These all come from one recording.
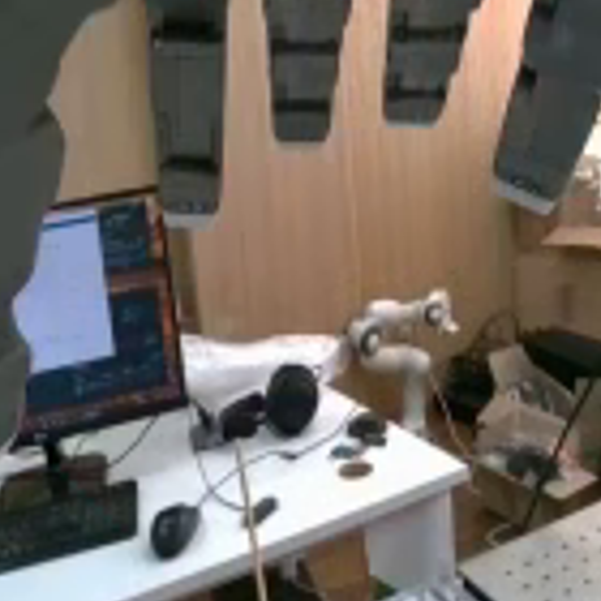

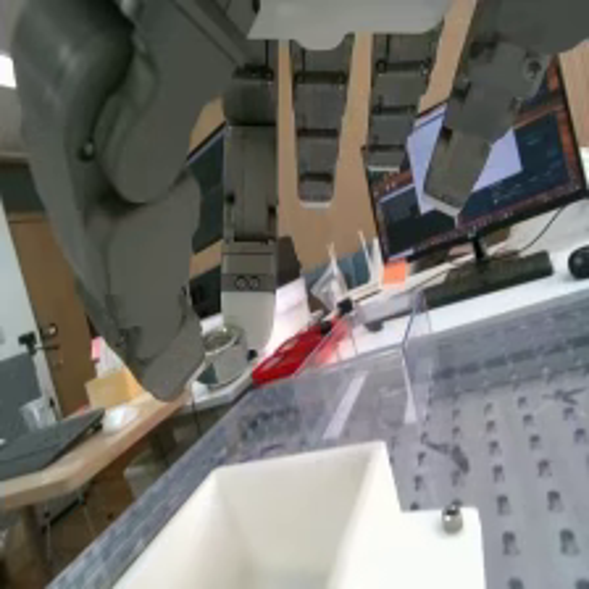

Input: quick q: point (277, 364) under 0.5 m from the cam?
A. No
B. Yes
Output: A.
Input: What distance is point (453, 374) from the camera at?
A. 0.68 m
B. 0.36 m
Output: B.
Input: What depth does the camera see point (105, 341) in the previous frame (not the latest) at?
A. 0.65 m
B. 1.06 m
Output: B.
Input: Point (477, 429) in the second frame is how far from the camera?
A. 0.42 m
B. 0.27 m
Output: B.
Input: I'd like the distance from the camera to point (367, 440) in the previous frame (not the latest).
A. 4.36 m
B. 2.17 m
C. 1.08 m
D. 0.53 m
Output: C.
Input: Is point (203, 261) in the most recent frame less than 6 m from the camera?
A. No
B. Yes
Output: B.
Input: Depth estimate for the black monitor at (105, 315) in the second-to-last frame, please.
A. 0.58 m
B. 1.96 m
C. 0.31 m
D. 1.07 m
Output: D.
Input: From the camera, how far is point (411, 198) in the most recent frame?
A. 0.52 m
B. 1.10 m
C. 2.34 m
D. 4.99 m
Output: B.
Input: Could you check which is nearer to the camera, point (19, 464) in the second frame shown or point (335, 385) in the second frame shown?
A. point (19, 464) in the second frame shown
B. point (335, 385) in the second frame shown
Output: B.
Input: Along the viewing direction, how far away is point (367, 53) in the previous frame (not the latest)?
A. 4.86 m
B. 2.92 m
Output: B.
